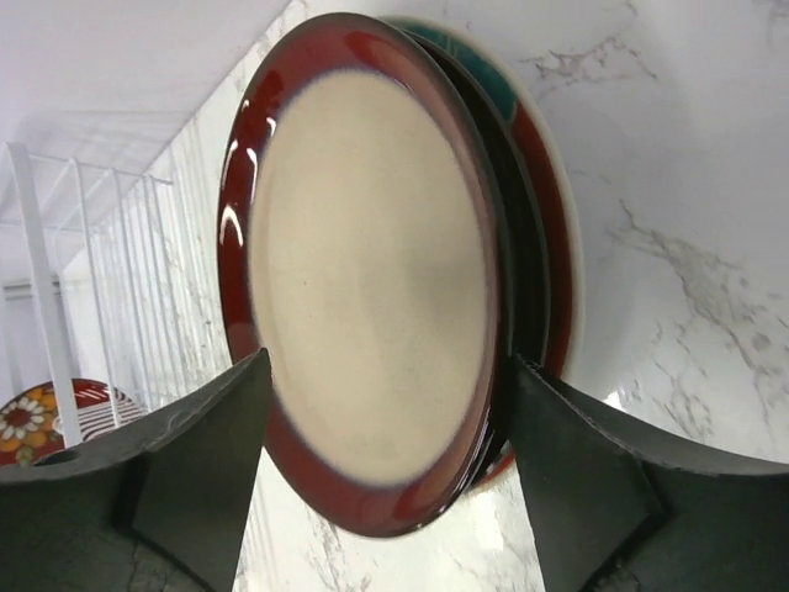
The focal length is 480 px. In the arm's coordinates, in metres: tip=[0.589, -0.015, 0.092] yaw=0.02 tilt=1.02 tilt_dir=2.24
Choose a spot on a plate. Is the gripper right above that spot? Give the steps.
Plate: pixel (333, 42)
Where the gripper would land: (452, 347)
Error right in the image: about -0.044 m
Error up in the image: about 0.113 m
Image right, in the arm's axes = (cos(yaw), sin(yaw)) = (cos(0.02), sin(0.02)) = (1.000, 0.020)
Image up, in the arm's axes = (-sin(yaw), cos(yaw)) = (-0.020, 1.000)
Move = error right * image right + error up * image up = -0.044 * (1.000, 0.020) + 0.113 * (-0.020, 1.000) = (-0.046, 0.112) m
New position = tip + move = (0.589, -0.015) + (-0.046, 0.112) = (0.543, 0.097) m
Distance to move = sqrt((-0.046)^2 + 0.112^2) = 0.121 m
Lined up (within 0.02 m)? 0.121 >= 0.02, so no
